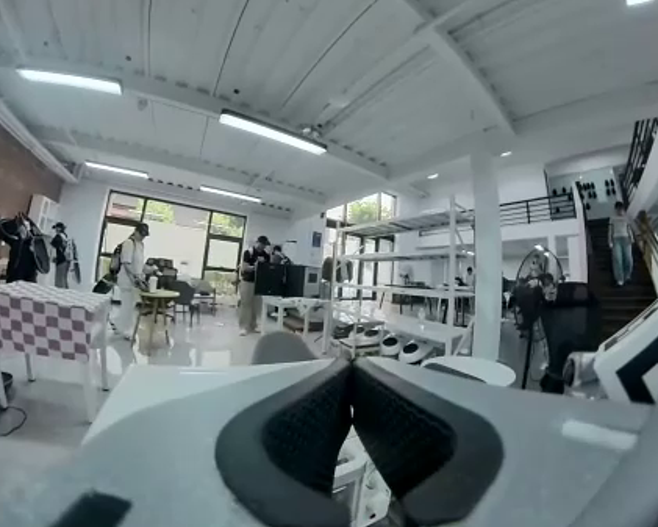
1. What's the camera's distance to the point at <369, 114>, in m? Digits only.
2.32
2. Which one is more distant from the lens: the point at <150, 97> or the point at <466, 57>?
point at <150, 97>
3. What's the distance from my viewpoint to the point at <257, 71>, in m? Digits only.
1.78
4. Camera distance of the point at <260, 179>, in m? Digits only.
4.35
